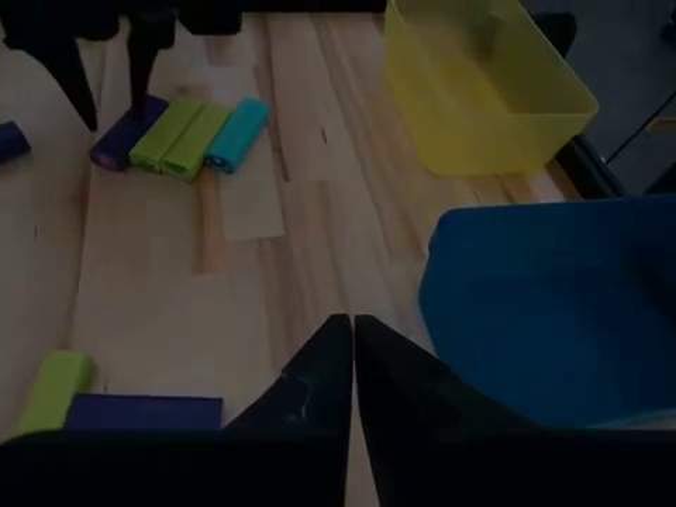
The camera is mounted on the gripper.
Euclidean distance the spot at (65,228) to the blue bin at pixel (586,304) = 35.8 cm
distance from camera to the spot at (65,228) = 29.6 cm
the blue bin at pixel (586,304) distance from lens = 32.3 cm
